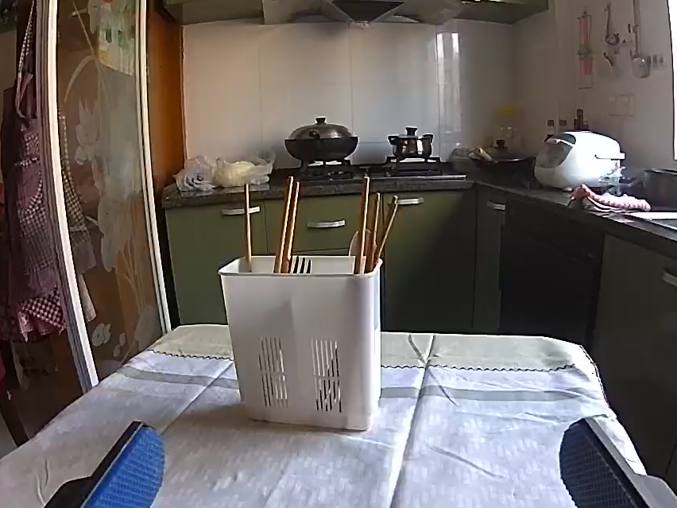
The true width of the small white bin near (304,334) is 0.139 m.
In this image, the depth of the small white bin near (304,334) is roughly 0.433 m.
